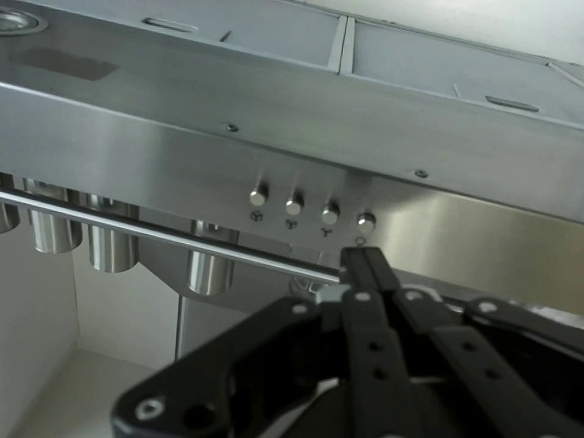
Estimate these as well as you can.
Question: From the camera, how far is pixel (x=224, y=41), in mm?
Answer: around 337mm

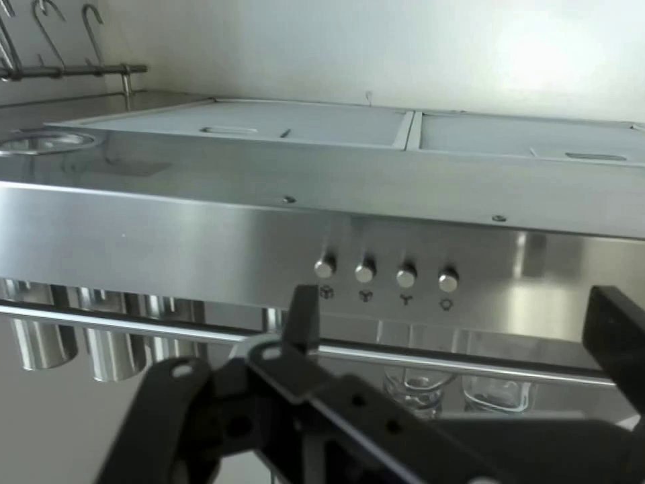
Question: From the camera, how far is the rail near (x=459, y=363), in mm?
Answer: around 236mm

